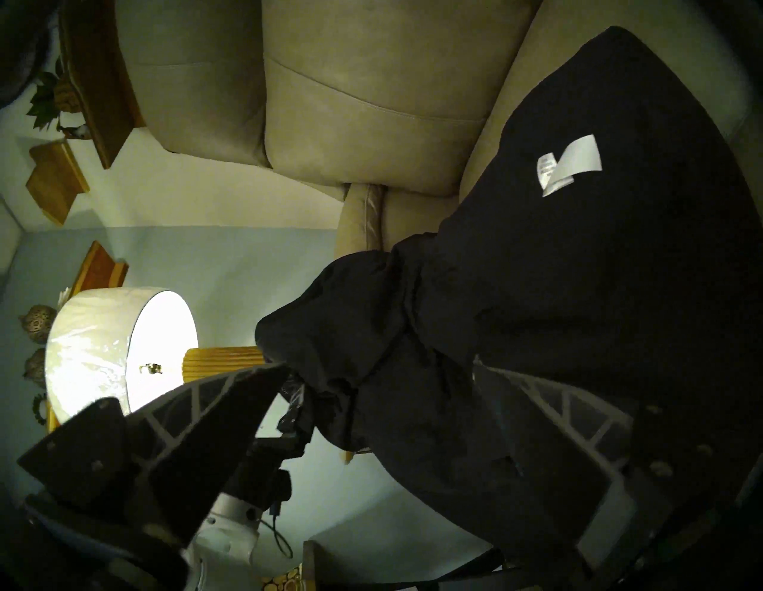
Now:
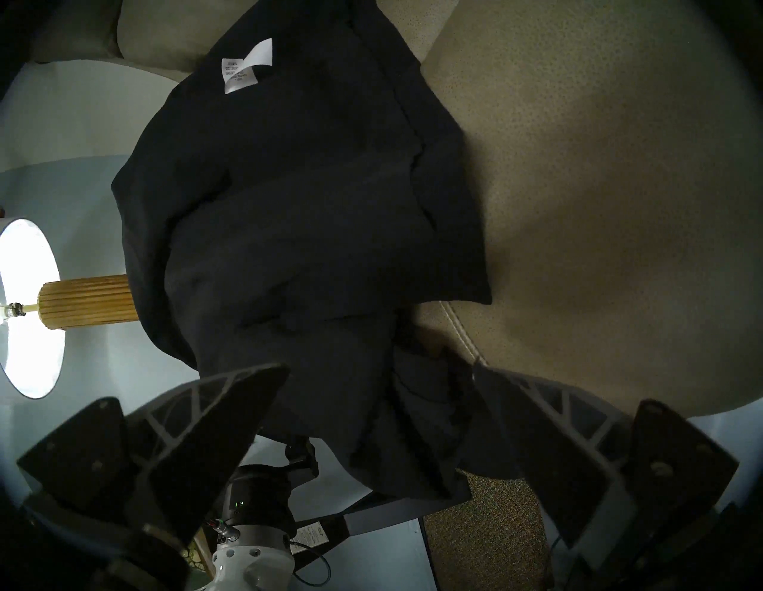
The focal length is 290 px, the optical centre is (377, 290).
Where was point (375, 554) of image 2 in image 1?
out of view
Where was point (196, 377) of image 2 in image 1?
hidden
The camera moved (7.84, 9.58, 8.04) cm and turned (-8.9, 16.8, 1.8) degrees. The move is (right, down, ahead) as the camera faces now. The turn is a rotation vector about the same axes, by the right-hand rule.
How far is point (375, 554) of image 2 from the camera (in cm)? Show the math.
Same point in image 1: out of view, so can't triangulate
Depth ≈ 98.2 cm
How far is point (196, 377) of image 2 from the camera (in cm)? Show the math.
Same point in image 1: hidden, so can't triangulate
Depth ≈ 94.4 cm
